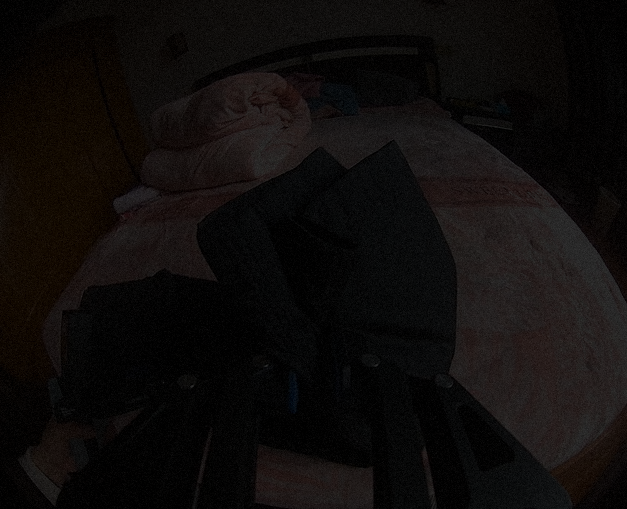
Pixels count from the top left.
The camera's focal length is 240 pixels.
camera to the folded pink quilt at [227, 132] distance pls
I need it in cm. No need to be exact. about 69 cm
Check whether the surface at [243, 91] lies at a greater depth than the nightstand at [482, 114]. no
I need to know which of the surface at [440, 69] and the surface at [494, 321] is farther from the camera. the surface at [440, 69]
